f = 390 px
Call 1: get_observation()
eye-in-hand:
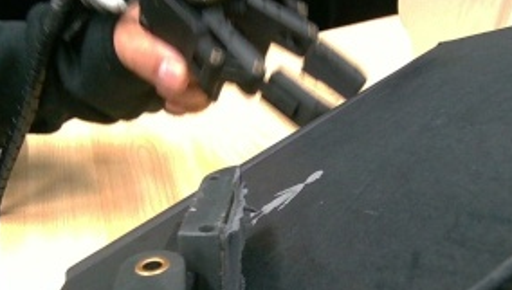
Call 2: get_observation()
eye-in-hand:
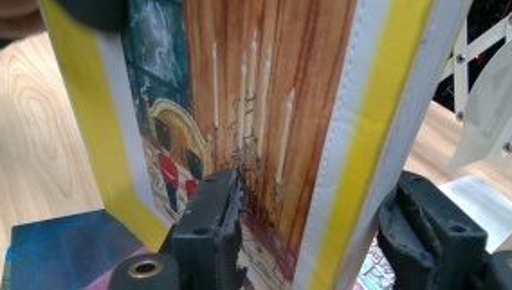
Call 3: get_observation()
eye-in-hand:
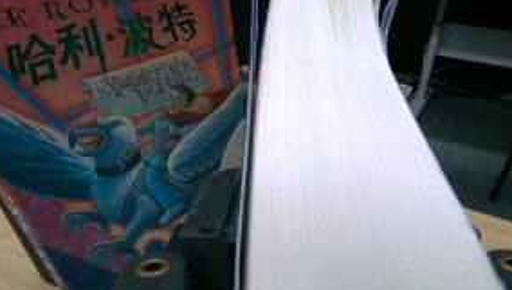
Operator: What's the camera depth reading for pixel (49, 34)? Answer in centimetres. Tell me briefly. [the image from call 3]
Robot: 21.3 cm.
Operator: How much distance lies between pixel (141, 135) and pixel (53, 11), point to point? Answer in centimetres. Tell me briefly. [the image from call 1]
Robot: They're about 16.9 cm apart.
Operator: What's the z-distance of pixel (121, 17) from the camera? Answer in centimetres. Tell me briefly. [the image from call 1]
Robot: I'd say 25.7 cm.
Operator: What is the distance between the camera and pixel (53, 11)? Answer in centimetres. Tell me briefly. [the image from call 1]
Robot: Maybe 26.6 cm.
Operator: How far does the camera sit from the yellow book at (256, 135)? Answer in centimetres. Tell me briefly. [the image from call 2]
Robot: Depth: 10.1 cm.
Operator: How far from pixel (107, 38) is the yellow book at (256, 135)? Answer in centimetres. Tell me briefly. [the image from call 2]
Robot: I'd say 8.3 cm.
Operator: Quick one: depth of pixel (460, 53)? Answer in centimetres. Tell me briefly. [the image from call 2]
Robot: Its depth is about 39.9 cm.
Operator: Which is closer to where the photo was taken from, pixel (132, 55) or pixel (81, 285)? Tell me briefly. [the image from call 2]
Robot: Pretty sure it's pixel (132, 55).
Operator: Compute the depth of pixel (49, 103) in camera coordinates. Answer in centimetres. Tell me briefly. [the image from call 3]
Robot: 21.7 cm from the camera.
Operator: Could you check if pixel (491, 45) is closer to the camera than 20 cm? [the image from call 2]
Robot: no
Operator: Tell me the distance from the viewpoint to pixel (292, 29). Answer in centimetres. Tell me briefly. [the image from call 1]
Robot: 25.4 cm from the camera.
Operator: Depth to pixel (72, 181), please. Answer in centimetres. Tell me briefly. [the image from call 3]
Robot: 23.0 cm.
